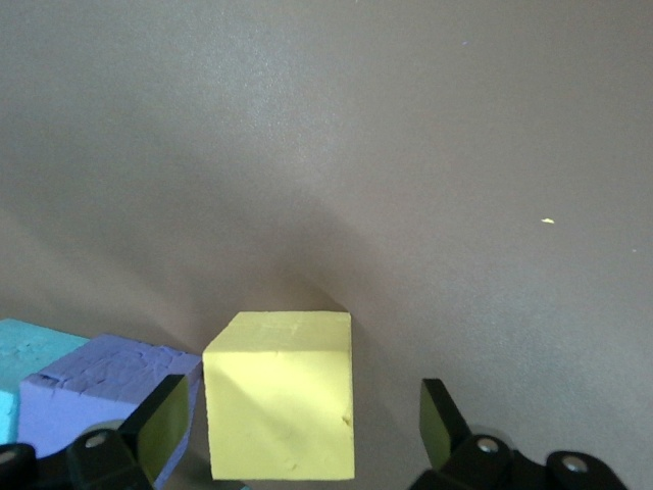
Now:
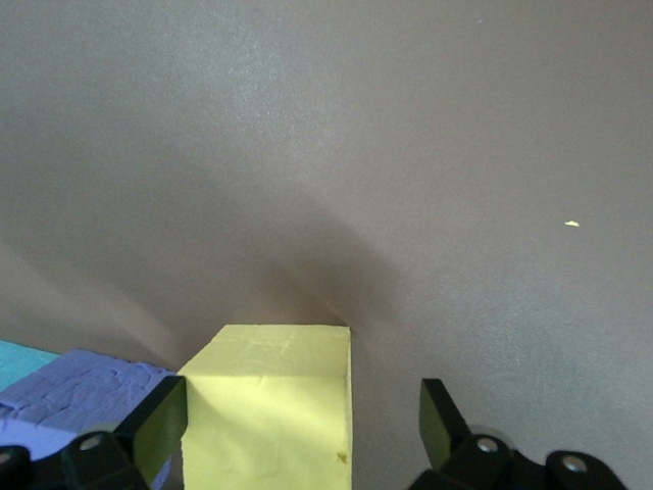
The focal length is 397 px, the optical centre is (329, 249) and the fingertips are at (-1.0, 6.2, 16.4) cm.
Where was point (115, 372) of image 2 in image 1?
[141, 353]
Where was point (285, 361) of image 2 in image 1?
[295, 340]
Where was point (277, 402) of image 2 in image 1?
[291, 374]
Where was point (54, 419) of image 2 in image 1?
[94, 389]
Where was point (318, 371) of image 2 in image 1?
[325, 346]
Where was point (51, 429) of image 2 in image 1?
[92, 397]
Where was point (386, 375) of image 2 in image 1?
[383, 357]
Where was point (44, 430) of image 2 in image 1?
[86, 398]
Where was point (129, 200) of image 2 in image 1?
[153, 200]
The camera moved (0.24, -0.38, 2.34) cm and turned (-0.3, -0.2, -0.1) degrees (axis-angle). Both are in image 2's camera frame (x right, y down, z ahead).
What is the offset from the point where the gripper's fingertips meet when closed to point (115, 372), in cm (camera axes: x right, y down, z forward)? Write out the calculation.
Same point in image 1: (141, 353)
Lens distortion: small
Without the rotation = (141, 353) rotated by (0.3, 0.2, 0.1) degrees = (143, 350)
Disparity in x = 143 − 115 = 28 px
Pixels from centre = 143 − 329 = -186 px
Depth = (focal length × move right − pixels from centre × move ahead) ÷ disparity = (397 × 0.24 − (-186) × 2.34) ÷ 28 = (95.28 − (-435.24)) ÷ 28 = 530.52 ÷ 28 = 18.9 cm
Right of the camera = (x − centre x) × depth ÷ focal length = (115 − 329) × 18.9 ÷ 397 = -10.2 cm
Down from the camera = (y − centre y) × depth ÷ focal length = (372 − 249) × 18.9 ÷ 397 = 5.9 cm
Offset = (right, down, depth) − fingertips = (-10.2, 5.9, 18.9) − (-1.0, 6.2, 16.4) = (-9.2, -0.3, 2.5) cm
Between the fingers? no
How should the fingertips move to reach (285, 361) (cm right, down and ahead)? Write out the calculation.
Same point in image 1: (295, 340)
Lens distortion: small
Without the rotation = (295, 340) rotated by (0.3, 0.2, 0.1) degrees = (296, 338)
Disparity in y = 338 − 361 = -23 px
Pixels from centre = 338 − 249 = 89 px
Depth = (focal length × move down − pixels from centre × move ahead) ÷ disparity = (397 × (-0.38) − 89 × 2.34) ÷ (-23) = (-150.86 − 208.26) ÷ (-23) = -359.12 ÷ (-23) = 15.6 cm
Right of the camera = (x − centre x) × depth ÷ focal length = (285 − 329) × 15.6 ÷ 397 = -1.7 cm
Down from the camera = (y − centre y) × depth ÷ focal length = (361 − 249) × 15.6 ÷ 397 = 4.4 cm
Offset = (right, down, depth) − fingertips = (-1.7, 4.4, 15.6) − (-1.0, 6.2, 16.4) = (-0.7, -1.8, -0.8) cm
Between the fingers? no
